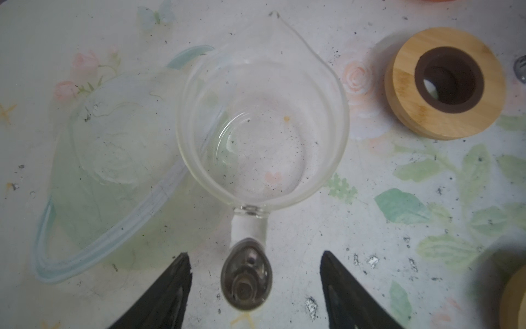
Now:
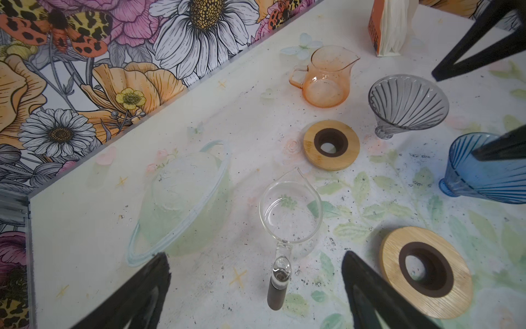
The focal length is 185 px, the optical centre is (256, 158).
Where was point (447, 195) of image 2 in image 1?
out of view
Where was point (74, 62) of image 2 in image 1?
out of view
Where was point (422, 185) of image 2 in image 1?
out of view
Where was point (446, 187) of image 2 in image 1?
out of view
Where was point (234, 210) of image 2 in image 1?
[239, 195]
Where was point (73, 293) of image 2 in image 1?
out of view
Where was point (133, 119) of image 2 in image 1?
out of view
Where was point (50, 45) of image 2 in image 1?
out of view
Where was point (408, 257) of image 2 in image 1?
out of view
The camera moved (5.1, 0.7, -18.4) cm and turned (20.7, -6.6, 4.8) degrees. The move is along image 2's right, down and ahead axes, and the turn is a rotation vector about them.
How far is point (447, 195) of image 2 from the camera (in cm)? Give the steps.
Match in image 1: out of view, so can't triangulate
Depth by eye ≈ 30.1 cm
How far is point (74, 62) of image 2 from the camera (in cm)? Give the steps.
Match in image 1: out of view, so can't triangulate
Depth by eye ≈ 37.3 cm
